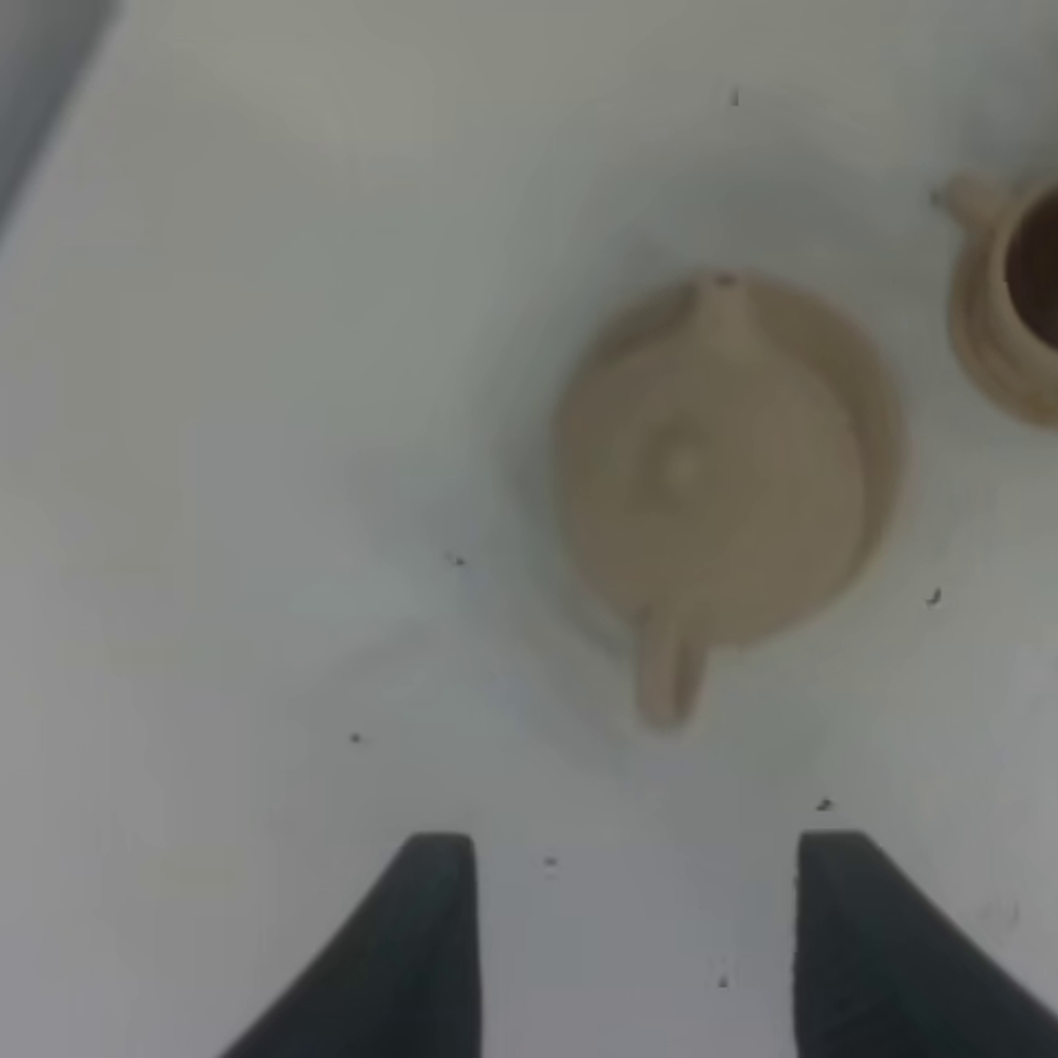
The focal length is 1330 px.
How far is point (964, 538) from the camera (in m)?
0.41
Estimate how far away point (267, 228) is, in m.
0.46
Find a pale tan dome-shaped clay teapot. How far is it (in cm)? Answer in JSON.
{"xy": [717, 497], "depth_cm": 36.5}
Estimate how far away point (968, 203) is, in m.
0.38
